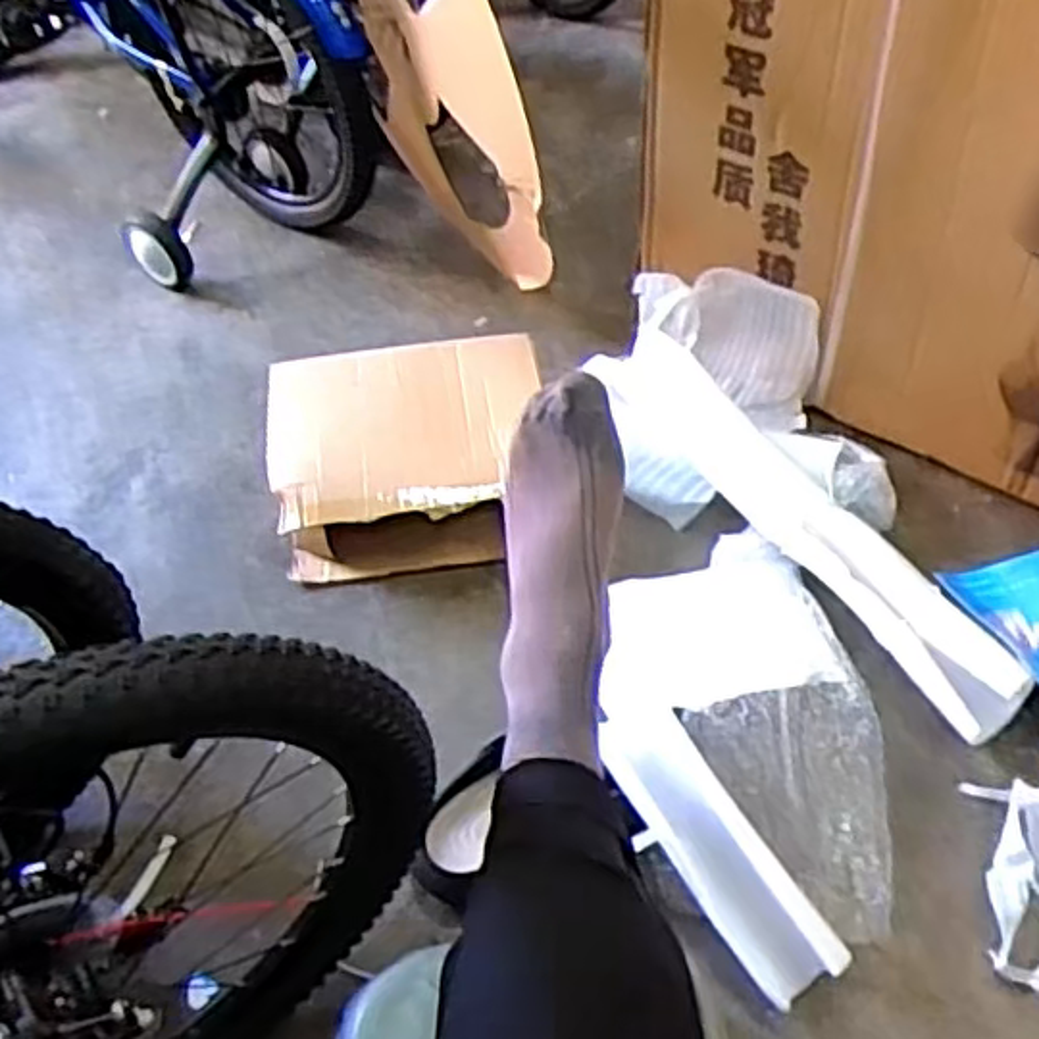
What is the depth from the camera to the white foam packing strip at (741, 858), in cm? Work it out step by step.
Edges: (617, 715), (813, 983)
Real size across the view ≈ 26.4 cm
Size in pixels = sqrt((813 - 617)^2 + (983 - 715)^2) = 332 px
Focal length ≈ 1090 px
Distance = focal length * real size / size in pixels = 1090 * 26.4 / 332 = 86.7 cm
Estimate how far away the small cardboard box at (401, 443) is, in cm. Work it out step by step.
Edges: (266, 388), (538, 388)
Real size across the view ≈ 29.8 cm
Size in pixels = 538 - 266 = 272 px
Distance = focal length * real size / size in pixels = 1090 * 29.8 / 272 = 119.4 cm
